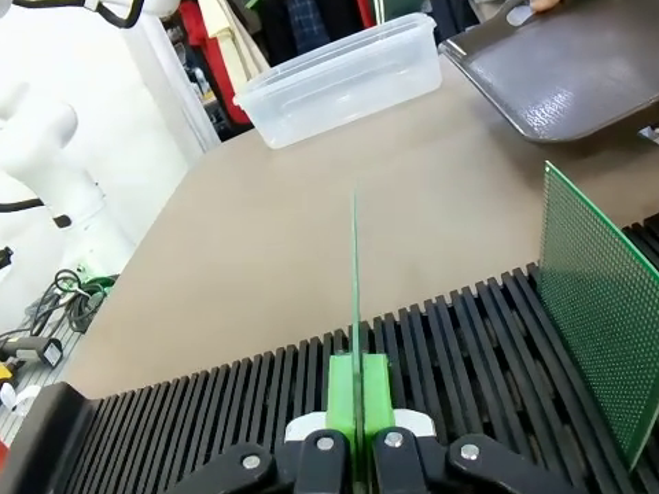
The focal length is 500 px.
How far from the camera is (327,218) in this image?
0.477 meters

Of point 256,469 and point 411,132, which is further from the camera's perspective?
point 411,132

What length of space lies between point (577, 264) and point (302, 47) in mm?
1773

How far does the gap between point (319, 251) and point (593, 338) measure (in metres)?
0.271

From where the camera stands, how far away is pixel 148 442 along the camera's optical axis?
27.2 centimetres

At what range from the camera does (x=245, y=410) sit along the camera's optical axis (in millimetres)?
263

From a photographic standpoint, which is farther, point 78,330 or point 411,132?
point 78,330

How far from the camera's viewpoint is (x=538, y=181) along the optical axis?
37.9 centimetres

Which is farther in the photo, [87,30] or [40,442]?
[87,30]

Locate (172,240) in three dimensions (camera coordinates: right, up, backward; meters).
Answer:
(-0.201, 0.008, -0.611)

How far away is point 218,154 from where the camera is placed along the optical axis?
3.036 feet

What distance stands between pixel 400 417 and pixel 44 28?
2.183 m

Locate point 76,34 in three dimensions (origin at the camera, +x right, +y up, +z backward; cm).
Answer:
(-103.7, 85.6, -170.4)

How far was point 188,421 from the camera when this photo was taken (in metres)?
0.274

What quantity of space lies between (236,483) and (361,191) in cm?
42.5

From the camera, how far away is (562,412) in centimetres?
18.9

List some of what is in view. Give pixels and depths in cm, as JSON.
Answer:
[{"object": "dark brown tray", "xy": [597, 50], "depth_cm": 39.4}]

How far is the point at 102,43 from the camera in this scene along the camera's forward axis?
1.729 meters
